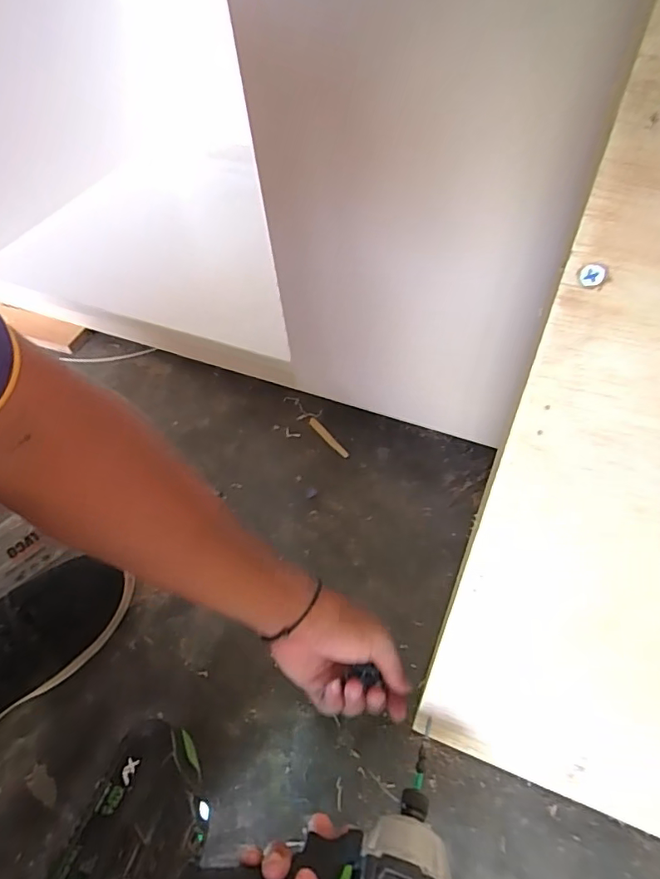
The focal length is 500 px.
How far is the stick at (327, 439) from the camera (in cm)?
62.9
